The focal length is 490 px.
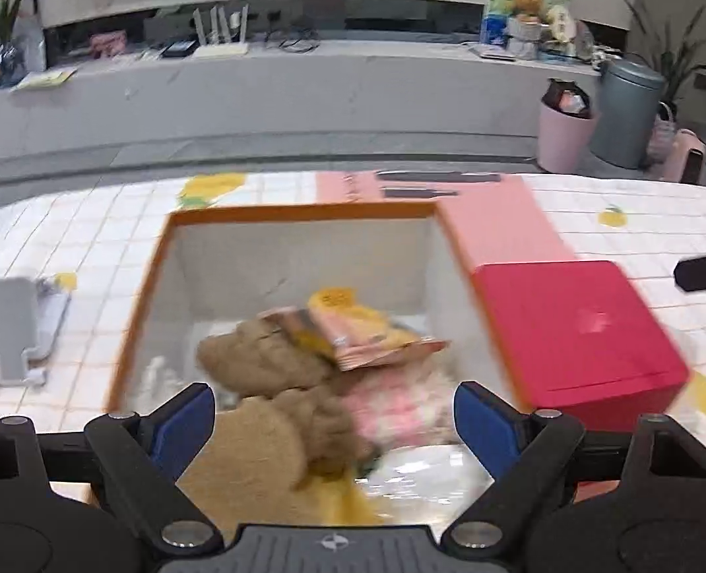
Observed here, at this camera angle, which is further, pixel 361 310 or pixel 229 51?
pixel 229 51

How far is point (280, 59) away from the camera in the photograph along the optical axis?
1.576 meters

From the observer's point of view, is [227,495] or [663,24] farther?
[663,24]

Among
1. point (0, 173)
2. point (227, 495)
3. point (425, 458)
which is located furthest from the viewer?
point (0, 173)

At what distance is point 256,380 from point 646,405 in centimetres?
24.3

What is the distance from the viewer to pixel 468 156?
65.72 inches

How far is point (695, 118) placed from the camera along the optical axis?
2.110 meters

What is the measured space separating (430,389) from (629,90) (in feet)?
5.671

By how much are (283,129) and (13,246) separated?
4.399 ft

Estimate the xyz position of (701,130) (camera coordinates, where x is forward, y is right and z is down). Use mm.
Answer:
(2121, 1903, -829)

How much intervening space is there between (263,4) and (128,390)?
1816 millimetres

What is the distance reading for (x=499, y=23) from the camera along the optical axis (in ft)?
5.734

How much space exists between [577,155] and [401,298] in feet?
4.559

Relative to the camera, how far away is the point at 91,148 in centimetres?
167.7

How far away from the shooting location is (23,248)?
515mm

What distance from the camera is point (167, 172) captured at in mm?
1527

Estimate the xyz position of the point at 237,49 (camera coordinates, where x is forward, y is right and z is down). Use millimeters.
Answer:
(1623, -414, -859)

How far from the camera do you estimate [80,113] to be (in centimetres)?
158.2

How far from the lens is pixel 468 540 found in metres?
0.062

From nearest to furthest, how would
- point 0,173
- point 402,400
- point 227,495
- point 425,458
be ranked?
1. point 227,495
2. point 425,458
3. point 402,400
4. point 0,173

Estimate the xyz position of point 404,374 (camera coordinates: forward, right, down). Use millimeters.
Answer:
(352, 37, 63)

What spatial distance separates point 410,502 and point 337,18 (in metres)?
1.874

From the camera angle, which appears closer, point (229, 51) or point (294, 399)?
point (294, 399)
